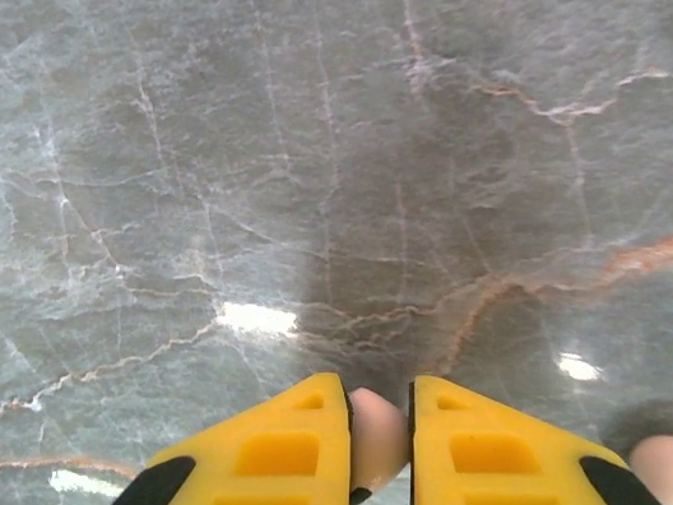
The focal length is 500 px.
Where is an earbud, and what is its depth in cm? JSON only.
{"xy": [381, 448], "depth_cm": 8.8}
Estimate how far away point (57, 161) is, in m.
0.095
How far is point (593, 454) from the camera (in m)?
0.063
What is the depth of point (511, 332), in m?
0.094
